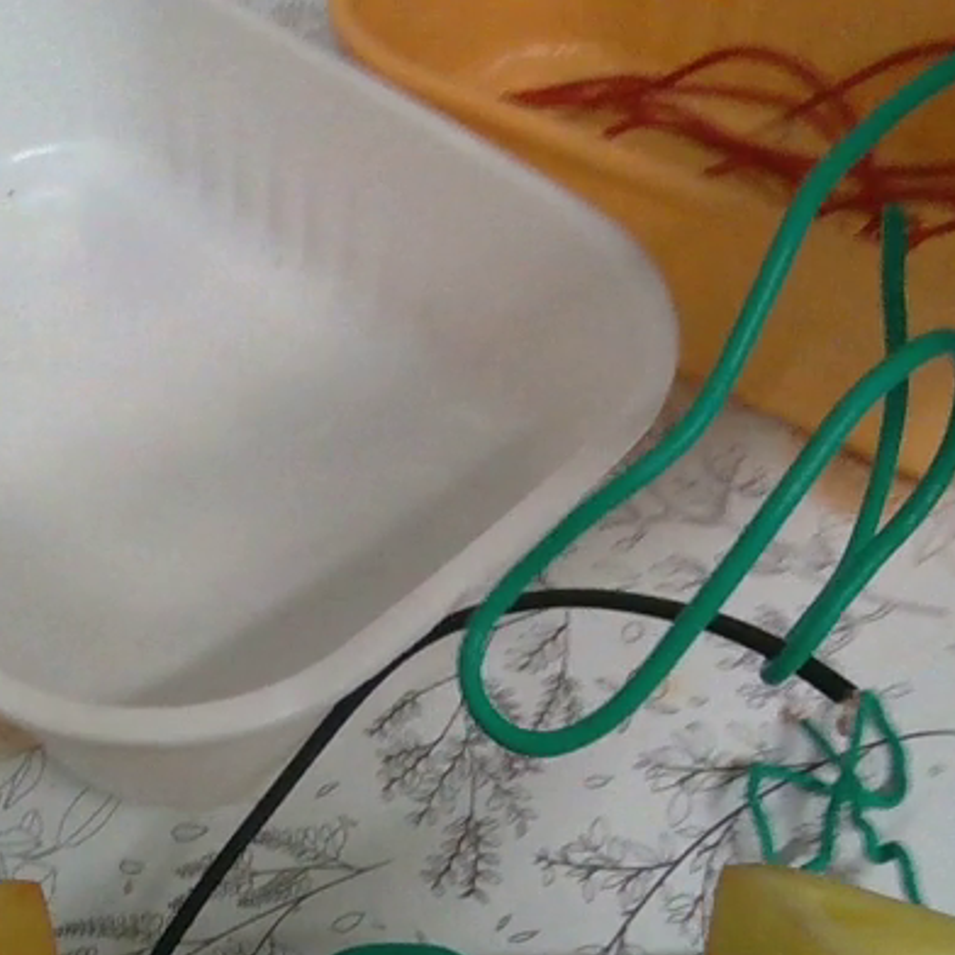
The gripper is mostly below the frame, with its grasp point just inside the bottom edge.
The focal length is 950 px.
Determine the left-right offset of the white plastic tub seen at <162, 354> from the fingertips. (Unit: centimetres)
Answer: left 5.8
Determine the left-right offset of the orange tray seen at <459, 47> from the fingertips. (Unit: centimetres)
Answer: right 3.1
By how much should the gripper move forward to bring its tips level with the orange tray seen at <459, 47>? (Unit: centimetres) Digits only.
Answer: 31.0
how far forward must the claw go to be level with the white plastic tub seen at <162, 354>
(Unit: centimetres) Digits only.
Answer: 19.6
